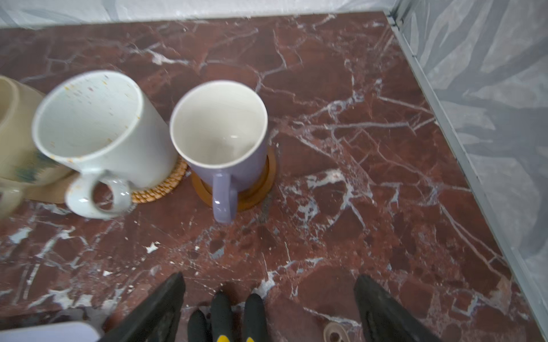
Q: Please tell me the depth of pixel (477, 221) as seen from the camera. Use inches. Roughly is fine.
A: 9 inches.
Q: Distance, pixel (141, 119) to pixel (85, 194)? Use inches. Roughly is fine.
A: 3 inches.
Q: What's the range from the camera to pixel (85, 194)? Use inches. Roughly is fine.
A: 6 inches.
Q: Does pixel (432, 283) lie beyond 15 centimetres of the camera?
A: Yes.
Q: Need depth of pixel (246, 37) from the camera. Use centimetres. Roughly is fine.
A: 36 centimetres.
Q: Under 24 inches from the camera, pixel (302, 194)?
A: Yes.
